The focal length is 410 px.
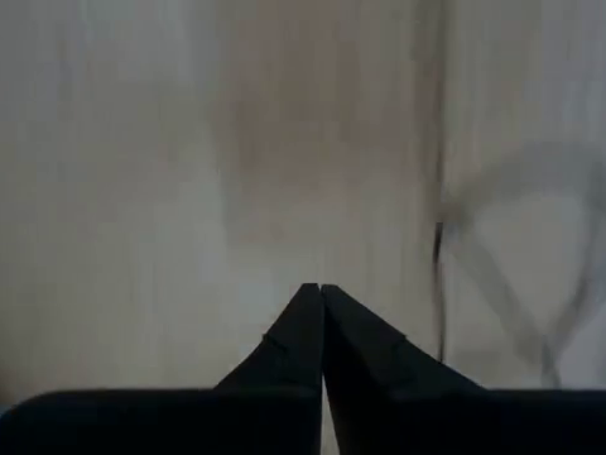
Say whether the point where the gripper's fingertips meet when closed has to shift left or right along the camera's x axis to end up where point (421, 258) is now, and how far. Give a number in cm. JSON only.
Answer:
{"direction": "right", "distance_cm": 3.4}

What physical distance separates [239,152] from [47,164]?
5.8cm

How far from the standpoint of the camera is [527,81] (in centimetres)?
12.2

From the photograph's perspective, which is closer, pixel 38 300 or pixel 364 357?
pixel 364 357

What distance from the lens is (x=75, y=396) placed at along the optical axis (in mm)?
33

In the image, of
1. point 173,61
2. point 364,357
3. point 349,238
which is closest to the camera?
point 364,357

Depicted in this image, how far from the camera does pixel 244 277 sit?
13.6 centimetres

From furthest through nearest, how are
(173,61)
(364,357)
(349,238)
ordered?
(349,238), (173,61), (364,357)

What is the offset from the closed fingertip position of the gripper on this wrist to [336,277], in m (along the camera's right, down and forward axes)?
(0.006, -0.003, 0.028)

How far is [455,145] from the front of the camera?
12.6 centimetres

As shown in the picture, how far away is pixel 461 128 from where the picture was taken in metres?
0.125

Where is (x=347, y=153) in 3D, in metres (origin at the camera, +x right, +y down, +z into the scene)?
(0.013, -0.022, 0.125)

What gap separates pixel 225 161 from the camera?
4.84 inches

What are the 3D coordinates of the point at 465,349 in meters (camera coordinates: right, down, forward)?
(0.058, 0.044, 0.150)

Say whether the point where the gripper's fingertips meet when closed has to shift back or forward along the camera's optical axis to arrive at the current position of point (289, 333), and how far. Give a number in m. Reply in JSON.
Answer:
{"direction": "back", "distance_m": 0.035}

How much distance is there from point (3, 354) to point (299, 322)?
4.90 inches

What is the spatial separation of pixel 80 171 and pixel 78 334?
5.8 cm

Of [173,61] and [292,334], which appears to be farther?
[173,61]

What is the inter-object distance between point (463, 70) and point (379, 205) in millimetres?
45

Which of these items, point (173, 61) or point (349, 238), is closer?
point (173, 61)

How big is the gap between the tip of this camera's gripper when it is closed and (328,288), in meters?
0.009

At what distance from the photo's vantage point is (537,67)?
0.121 m

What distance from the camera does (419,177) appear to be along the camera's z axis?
0.129m

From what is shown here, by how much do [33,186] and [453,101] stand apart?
0.424 ft

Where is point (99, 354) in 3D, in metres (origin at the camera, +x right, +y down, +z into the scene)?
(-0.072, 0.045, 0.141)

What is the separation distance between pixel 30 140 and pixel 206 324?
0.079 metres

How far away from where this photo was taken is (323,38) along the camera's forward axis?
0.375 feet
